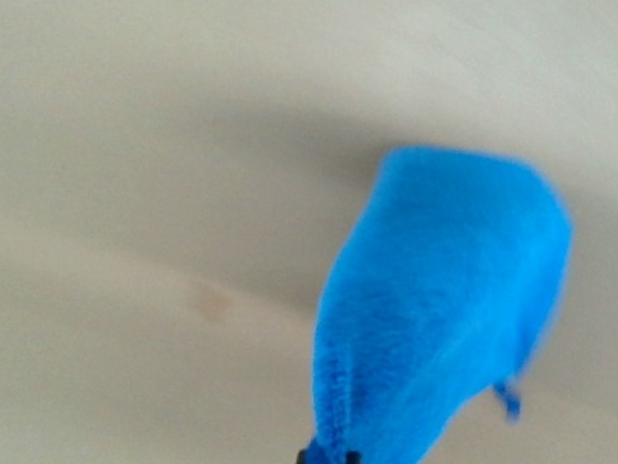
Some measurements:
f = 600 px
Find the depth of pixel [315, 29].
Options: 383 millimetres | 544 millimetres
383 millimetres

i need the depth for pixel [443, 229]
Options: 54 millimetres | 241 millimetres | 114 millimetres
241 millimetres

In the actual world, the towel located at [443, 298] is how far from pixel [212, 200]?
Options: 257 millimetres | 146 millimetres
257 millimetres

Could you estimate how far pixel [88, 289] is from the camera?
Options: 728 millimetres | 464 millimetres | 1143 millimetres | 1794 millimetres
464 millimetres

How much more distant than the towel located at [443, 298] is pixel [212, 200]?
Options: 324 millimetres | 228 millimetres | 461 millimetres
228 millimetres

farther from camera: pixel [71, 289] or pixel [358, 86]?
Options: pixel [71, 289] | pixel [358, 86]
pixel [71, 289]

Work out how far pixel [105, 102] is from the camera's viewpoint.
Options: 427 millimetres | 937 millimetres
427 millimetres

